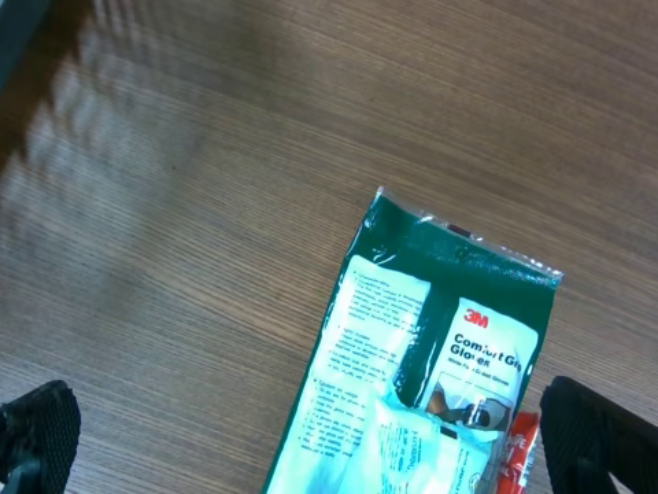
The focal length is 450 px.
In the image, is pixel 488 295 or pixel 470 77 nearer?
pixel 488 295

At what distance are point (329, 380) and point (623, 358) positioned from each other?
19.8cm

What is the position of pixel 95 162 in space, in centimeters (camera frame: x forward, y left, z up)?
(27.8, 15.0, 5.4)

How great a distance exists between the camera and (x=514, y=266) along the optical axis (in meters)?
0.293

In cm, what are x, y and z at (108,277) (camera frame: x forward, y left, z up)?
(26.6, 13.5, -1.9)

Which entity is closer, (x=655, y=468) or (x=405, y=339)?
(x=655, y=468)

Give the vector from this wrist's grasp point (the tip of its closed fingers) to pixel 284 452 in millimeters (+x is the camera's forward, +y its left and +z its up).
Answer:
(149, 20, -79)

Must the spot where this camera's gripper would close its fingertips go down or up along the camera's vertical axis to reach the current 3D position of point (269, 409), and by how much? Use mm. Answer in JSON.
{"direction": "down", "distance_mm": 63}

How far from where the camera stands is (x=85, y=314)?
10.27 inches

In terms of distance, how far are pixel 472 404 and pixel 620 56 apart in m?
0.281

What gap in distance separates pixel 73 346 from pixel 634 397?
1.164 ft

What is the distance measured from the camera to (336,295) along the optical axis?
0.269m

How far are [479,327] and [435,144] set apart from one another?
0.125 meters

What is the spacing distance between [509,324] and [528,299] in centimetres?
2.3

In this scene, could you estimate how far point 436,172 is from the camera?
306 mm

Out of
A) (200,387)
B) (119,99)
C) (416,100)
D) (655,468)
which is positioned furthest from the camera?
(416,100)

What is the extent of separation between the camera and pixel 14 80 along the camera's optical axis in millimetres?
281

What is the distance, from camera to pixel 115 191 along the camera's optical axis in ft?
0.906

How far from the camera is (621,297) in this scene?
306 millimetres

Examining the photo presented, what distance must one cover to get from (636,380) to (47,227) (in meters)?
0.390

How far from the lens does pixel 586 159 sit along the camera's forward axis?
12.66 inches

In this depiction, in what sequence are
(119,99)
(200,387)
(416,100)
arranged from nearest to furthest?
(200,387), (119,99), (416,100)

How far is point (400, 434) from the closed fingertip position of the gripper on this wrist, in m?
0.152

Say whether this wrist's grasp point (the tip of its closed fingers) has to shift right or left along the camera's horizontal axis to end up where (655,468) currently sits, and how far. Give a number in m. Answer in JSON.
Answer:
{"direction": "right", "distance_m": 0.048}

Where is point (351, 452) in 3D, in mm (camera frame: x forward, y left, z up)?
(247, -12, -114)

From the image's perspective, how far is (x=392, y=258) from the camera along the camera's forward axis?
277mm
